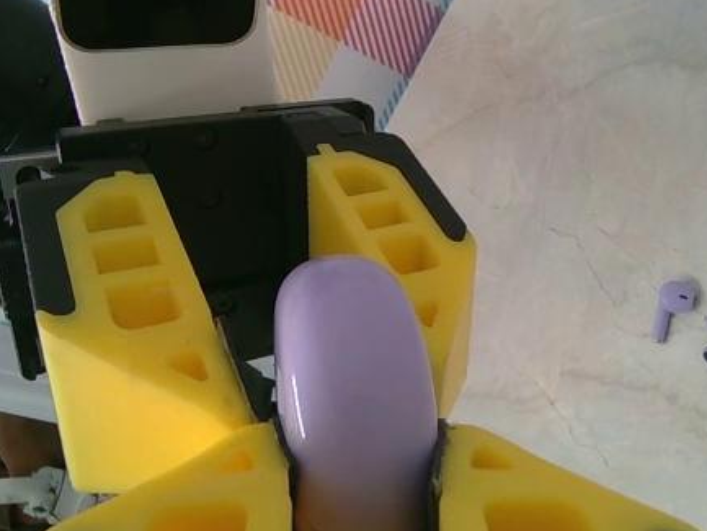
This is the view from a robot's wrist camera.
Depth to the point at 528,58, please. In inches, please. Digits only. 20.0
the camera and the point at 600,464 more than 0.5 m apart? No.
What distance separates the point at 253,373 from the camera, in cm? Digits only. 9.9
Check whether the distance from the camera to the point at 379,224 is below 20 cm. Yes.
